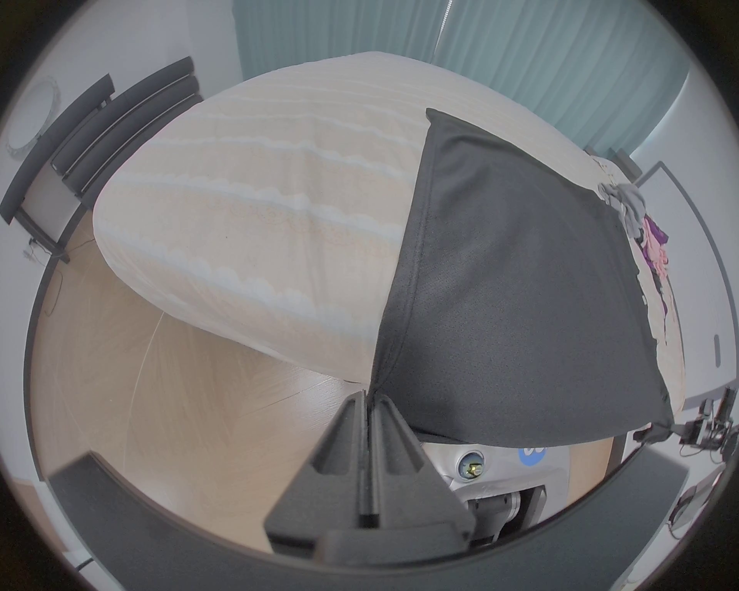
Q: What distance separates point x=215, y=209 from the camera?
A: 13.6 cm
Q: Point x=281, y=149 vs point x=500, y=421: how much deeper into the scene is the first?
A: 5.6 cm
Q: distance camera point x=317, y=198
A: 15.3 cm
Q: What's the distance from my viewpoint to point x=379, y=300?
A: 13.2 cm
